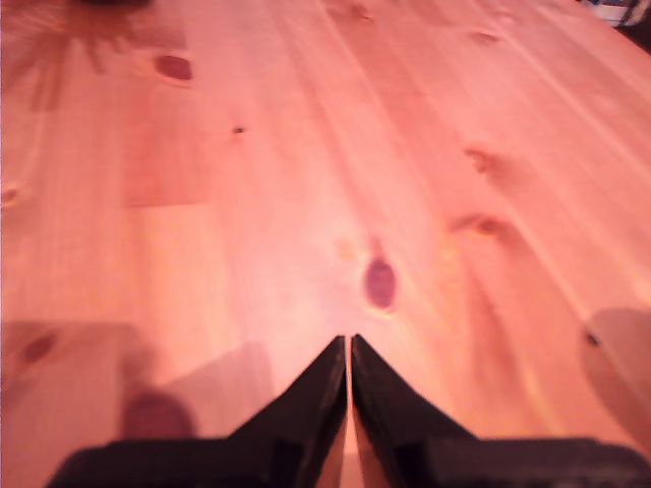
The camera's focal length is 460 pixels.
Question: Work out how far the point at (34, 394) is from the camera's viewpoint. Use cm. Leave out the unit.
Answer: 19

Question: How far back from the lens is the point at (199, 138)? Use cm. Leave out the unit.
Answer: 31

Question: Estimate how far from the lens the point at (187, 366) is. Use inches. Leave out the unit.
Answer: 8

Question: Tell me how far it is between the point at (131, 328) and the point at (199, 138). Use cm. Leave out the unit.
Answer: 15

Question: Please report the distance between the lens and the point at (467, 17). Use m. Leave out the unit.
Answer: 0.52

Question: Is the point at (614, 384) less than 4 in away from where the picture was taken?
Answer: No

